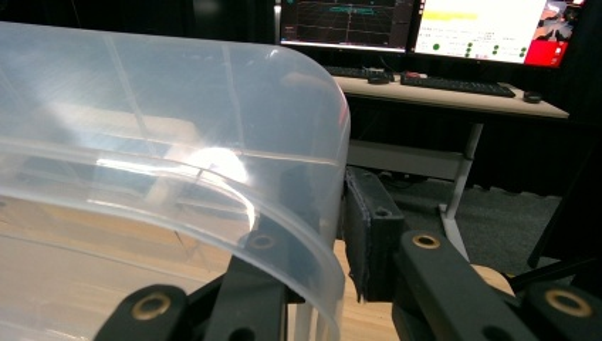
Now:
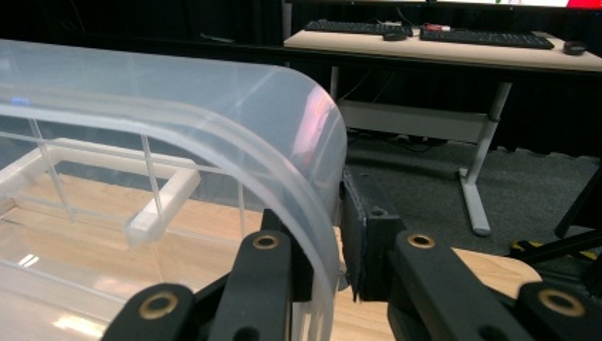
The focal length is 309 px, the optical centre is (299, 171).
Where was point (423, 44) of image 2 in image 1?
[404, 88]
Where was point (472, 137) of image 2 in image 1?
[449, 174]
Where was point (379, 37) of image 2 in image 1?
[365, 81]
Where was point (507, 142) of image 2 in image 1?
[482, 181]
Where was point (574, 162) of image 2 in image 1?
[543, 201]
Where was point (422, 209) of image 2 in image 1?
hidden
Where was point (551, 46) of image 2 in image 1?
[513, 94]
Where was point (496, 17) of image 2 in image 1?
[466, 69]
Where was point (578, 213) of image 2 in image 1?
[546, 245]
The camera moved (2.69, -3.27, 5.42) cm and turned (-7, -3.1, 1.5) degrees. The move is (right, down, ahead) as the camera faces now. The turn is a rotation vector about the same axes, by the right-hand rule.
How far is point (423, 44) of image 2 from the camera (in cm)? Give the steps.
Match in image 1: (404, 88)
Lens distortion: small
Corrected for the turn = (404, 88) rotated by (7, 3.1, -1.5) degrees = (425, 41)
Shift in y = 41 - 44 = -3 px, too small to triangulate
Depth ≈ 102.9 cm
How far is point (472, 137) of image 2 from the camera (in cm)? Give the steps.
Match in image 1: (449, 174)
Lens distortion: small
Corrected for the turn = (449, 174) rotated by (7, 3.1, -1.5) degrees = (471, 131)
Shift in y = 131 - 137 = -6 px, too small to triangulate
Depth ≈ 150.9 cm
